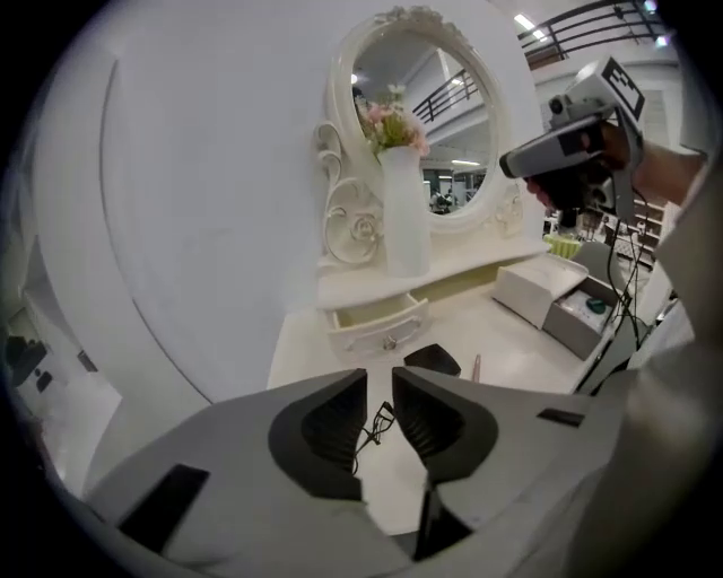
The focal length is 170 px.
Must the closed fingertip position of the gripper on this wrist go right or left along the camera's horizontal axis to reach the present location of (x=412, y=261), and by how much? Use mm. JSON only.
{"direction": "right", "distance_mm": 74}

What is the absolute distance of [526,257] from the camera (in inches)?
15.13

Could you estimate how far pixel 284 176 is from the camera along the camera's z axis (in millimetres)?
306

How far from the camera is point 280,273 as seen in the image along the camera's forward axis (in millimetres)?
388

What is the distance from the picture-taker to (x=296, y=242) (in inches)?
14.52

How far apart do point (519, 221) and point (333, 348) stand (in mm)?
699

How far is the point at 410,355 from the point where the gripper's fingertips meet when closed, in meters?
0.160

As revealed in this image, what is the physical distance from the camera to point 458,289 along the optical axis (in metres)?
0.429

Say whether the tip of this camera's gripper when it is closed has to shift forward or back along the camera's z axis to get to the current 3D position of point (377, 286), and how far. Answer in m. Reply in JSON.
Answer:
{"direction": "forward", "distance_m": 0.209}

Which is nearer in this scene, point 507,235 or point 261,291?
point 261,291

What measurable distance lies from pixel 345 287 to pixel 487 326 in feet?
0.964

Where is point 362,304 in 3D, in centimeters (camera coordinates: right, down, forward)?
(-1.4, 3.3, 28.9)

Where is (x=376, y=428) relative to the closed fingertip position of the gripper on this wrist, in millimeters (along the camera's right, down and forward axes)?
(0, 121, 61)

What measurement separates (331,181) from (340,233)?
111 mm

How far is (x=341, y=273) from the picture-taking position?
1.286 feet

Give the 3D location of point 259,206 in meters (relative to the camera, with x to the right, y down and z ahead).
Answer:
(-0.244, -0.174, 0.317)

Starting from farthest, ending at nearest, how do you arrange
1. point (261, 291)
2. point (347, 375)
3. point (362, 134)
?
point (261, 291) → point (362, 134) → point (347, 375)

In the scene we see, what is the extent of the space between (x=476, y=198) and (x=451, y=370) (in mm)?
490

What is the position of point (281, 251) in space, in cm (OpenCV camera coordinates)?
(-20.6, -7.9, 36.8)

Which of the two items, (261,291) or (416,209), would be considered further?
(261,291)

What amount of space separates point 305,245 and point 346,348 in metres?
0.254

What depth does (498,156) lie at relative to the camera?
1.237ft

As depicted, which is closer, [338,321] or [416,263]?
[338,321]

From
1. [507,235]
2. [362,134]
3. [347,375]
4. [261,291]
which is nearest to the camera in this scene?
[347,375]

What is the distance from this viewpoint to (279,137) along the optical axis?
0.268 m

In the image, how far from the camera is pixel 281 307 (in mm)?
423
